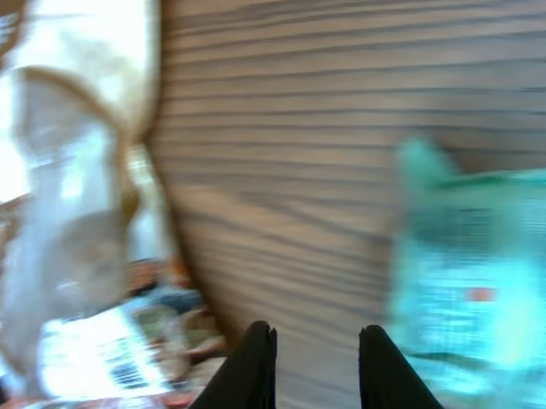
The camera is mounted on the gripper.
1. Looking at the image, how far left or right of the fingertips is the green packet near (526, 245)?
Estimate: 0.058 m to the right.
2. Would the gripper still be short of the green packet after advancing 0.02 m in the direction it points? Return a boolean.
True
